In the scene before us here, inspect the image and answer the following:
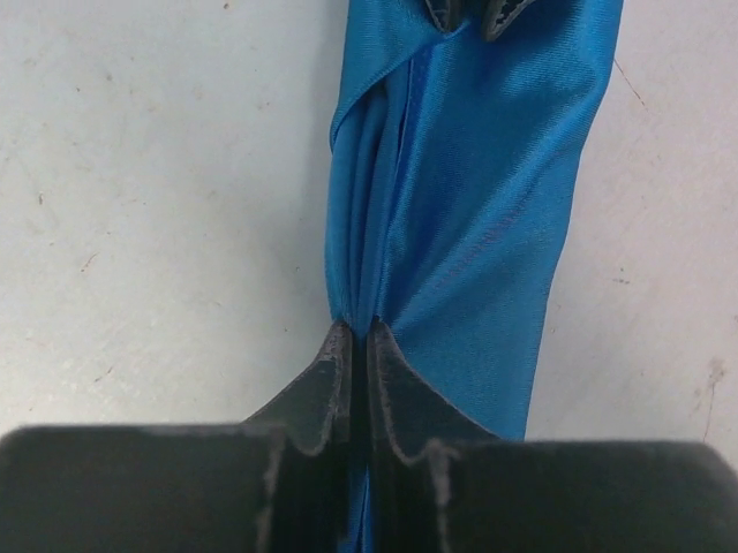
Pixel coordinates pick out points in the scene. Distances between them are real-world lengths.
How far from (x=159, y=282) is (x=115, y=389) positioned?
3.2 cm

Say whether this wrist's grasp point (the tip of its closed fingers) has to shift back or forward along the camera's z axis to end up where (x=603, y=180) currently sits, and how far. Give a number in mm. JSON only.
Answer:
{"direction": "forward", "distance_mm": 30}

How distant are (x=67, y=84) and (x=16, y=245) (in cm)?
4.4

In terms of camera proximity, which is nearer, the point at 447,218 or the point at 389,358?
the point at 389,358

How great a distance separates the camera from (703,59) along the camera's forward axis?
0.19 m

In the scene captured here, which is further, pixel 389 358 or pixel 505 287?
pixel 505 287

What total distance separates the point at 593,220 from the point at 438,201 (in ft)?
0.21

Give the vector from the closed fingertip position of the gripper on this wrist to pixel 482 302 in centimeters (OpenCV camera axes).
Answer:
(3.9, -0.9, 0.9)

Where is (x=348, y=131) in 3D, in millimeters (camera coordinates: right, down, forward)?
(-6, -42, 144)

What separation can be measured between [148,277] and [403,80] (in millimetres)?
91

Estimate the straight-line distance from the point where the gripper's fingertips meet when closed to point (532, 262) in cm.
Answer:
6.1

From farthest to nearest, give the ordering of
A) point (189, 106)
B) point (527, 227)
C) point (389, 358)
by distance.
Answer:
point (527, 227) → point (189, 106) → point (389, 358)

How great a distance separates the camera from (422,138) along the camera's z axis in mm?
150

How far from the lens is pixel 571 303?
0.587 feet

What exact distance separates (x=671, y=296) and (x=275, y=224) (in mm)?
154

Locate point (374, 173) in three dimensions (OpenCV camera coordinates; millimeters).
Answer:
(2, -30, 146)

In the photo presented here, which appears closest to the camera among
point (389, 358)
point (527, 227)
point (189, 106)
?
point (389, 358)

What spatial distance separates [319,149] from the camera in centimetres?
14.8

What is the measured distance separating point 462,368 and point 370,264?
0.155ft

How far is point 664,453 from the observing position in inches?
1.28

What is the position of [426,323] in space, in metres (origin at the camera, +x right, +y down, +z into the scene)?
(0.018, 0.014, 0.154)

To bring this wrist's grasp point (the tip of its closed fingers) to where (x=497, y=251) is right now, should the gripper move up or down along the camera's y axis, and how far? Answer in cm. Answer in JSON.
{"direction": "up", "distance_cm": 2.5}

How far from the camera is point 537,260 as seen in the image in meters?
0.16

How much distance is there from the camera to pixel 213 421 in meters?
0.14

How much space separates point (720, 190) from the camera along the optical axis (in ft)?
0.64

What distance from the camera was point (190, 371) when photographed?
141 mm
